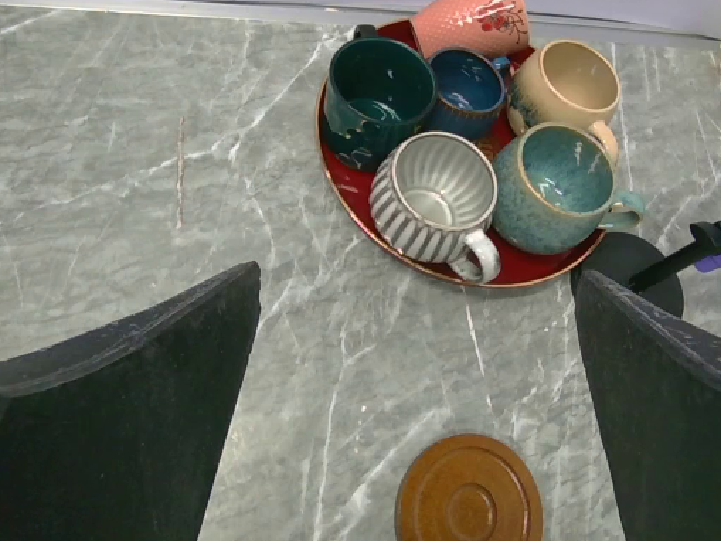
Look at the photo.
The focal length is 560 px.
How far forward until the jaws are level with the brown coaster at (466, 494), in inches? Roughly 0.7 inches
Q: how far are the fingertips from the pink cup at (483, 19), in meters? Roughly 0.424 meters
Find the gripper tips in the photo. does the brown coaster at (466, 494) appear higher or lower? Lower
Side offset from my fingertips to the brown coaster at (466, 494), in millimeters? Right by 26 millimeters
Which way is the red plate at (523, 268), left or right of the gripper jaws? Right
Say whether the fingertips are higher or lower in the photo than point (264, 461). Higher
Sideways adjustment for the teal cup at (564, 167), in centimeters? Right by 11.7 centimeters
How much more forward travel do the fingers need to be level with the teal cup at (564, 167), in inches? Roughly 10.8 inches
